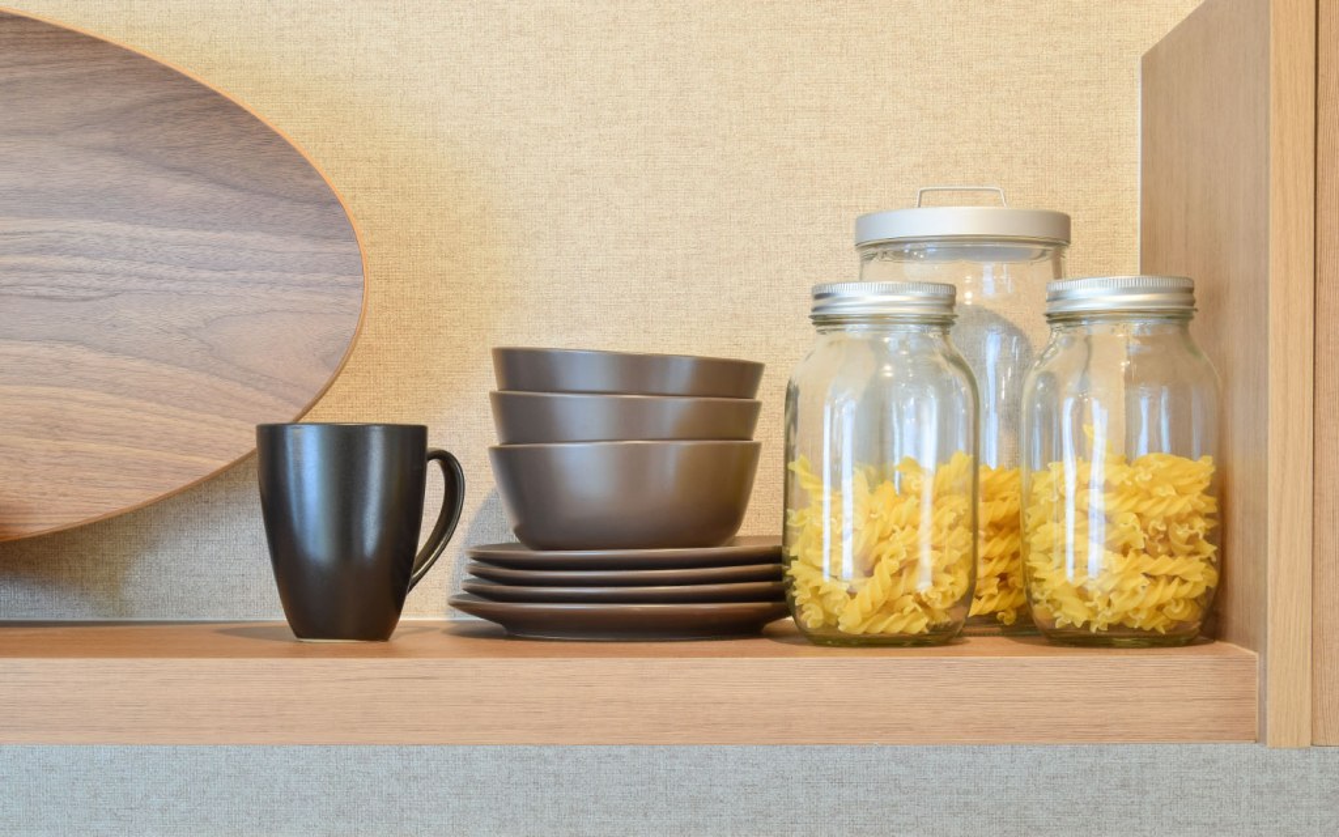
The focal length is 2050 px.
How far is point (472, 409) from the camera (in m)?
1.37
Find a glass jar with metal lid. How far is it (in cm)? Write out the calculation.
Pixel: (989, 347)
Opposite edges: (960, 186), (1016, 628)
Span in the image = √((1016 − 960)² + (628 − 186)²) = 446 px
True span ≈ 26.9 cm
Distance from the camera = focal length × true span / span in the image = 2050 × 26.9 / 446 = 123.6 cm
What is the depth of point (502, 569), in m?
1.19
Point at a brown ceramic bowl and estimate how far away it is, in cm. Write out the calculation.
Pixel: (625, 495)
Opposite edges: (502, 495), (751, 489)
Span in the image = √((751 − 502)² + (495 − 489)²) = 249 px
True span ≈ 14.3 cm
Distance from the camera = focal length × true span / span in the image = 2050 × 14.3 / 249 = 117.7 cm
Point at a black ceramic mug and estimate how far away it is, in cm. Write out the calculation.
Pixel: (349, 521)
Opposite edges: (344, 638), (355, 425)
Span in the image = √((355 − 344)² + (638 − 425)²) = 213 px
True span ≈ 12.0 cm
Distance from the camera = focal length × true span / span in the image = 2050 × 12.0 / 213 = 115.5 cm
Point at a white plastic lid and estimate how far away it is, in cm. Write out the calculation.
Pixel: (963, 221)
Opposite edges: (855, 221), (1067, 221)
Span in the image = 1067 − 855 = 212 px
True span ≈ 12.6 cm
Distance from the camera = focal length × true span / span in the image = 2050 × 12.6 / 212 = 121.8 cm
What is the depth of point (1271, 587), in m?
1.10
